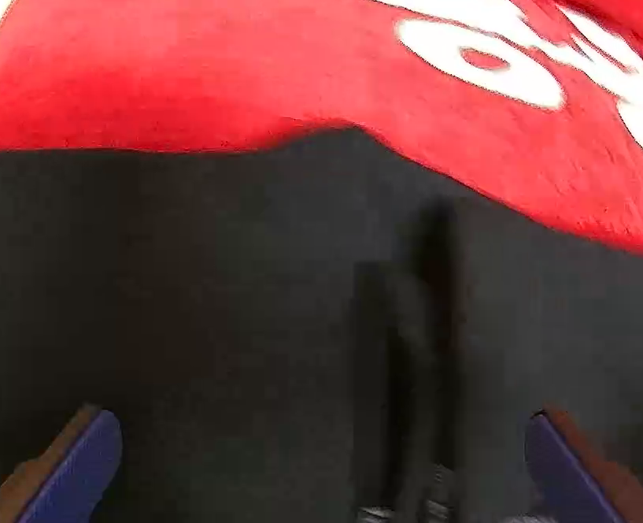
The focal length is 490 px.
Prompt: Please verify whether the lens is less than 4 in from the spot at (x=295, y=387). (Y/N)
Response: N

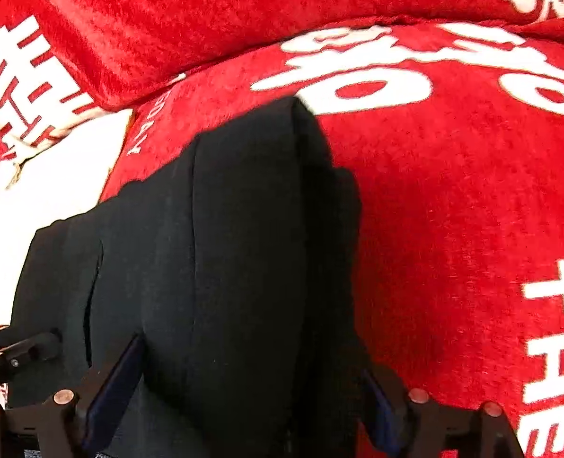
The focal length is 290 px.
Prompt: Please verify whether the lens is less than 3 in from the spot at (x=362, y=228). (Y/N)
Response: N

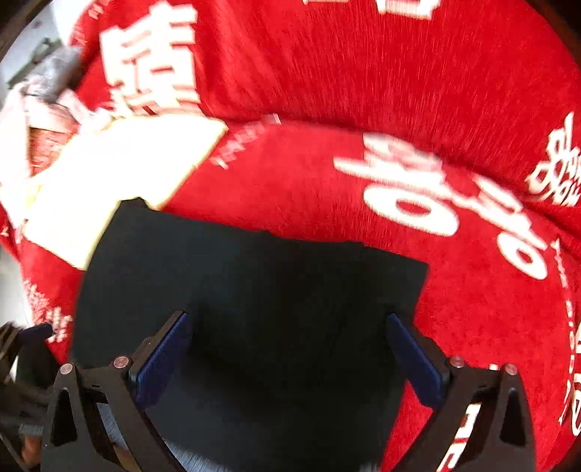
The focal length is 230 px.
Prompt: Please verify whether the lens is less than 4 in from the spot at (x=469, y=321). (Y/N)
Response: N

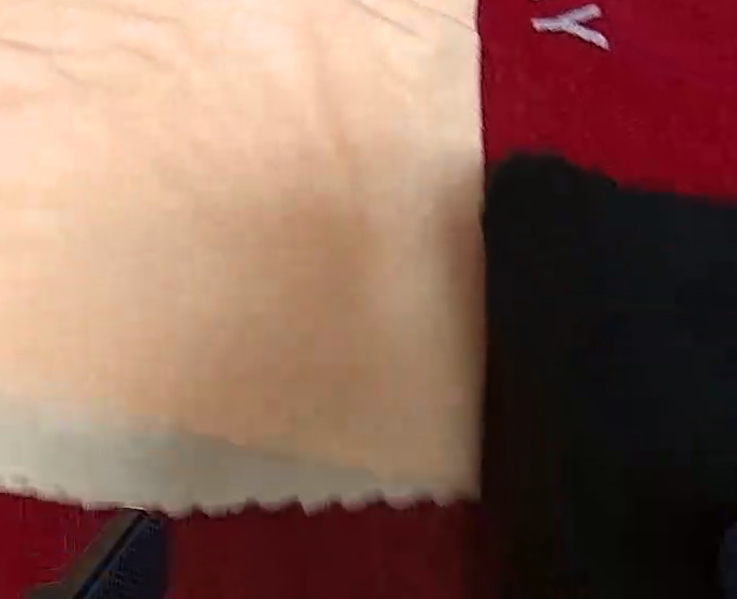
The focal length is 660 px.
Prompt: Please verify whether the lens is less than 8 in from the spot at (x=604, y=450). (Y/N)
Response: Y

